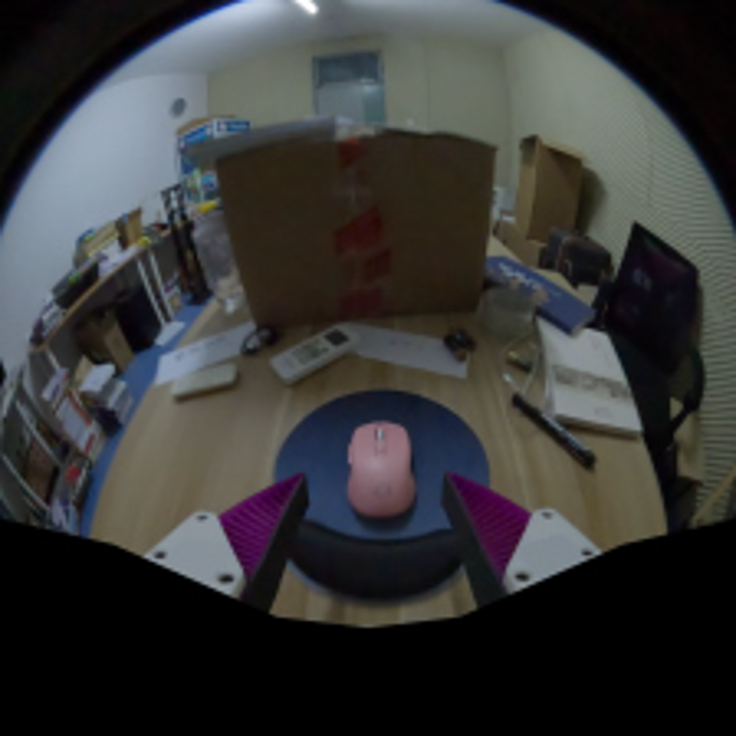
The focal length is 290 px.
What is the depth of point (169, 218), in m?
1.780
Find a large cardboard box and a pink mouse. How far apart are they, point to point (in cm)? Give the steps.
Large cardboard box: pixel (326, 225), depth ≈ 37.9 cm
Pink mouse: pixel (382, 484), depth ≈ 23.7 cm
Offset across the image ≈ 31.7 cm
Depth offset = 37.9 − 23.7 = 14.2 cm
Distance = √(offset across the image² + depth offset²) = √(31.7² + 14.2²) = 34.7 cm
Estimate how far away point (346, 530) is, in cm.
23.8
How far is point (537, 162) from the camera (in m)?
1.251
